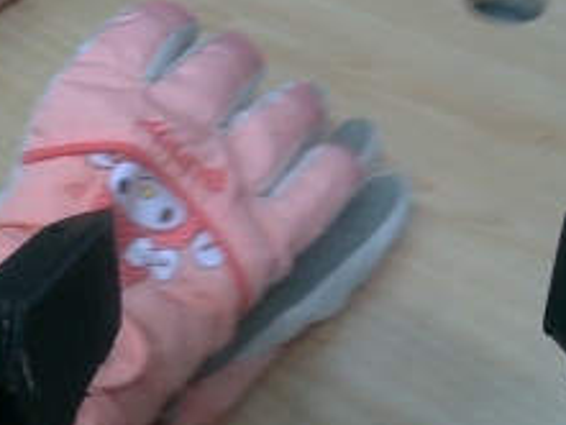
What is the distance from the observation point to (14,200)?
0.563 ft

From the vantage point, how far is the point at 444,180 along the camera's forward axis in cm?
26.9

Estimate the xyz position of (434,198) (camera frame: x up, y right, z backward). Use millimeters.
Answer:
(7, 71, -263)

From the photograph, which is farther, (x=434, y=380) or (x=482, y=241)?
(x=482, y=241)

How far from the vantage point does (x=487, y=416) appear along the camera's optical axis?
20.3 cm

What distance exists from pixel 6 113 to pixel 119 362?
0.727 ft

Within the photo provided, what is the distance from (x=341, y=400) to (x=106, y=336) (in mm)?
139

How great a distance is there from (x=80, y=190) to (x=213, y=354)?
0.071 m

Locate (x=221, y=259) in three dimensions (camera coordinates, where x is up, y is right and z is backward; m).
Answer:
(-0.015, -0.019, -0.176)

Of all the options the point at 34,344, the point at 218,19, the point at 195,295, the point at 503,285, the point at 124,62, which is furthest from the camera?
the point at 218,19

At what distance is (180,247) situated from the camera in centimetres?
17.5

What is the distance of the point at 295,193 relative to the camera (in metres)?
0.197

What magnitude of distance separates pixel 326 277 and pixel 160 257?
0.068m

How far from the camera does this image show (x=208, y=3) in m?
0.365

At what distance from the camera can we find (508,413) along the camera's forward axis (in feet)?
0.667

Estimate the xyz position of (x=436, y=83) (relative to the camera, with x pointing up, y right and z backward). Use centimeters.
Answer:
(7.2, 8.5, -31.0)

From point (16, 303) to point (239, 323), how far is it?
139 mm

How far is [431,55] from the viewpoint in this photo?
12.79 inches

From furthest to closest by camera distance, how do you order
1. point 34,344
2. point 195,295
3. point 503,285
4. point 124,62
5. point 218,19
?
point 218,19 → point 503,285 → point 124,62 → point 195,295 → point 34,344

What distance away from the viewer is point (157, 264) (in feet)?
0.562

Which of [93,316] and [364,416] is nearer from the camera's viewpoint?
[93,316]

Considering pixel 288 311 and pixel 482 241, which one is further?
pixel 482 241

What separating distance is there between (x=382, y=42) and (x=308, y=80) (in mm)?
56
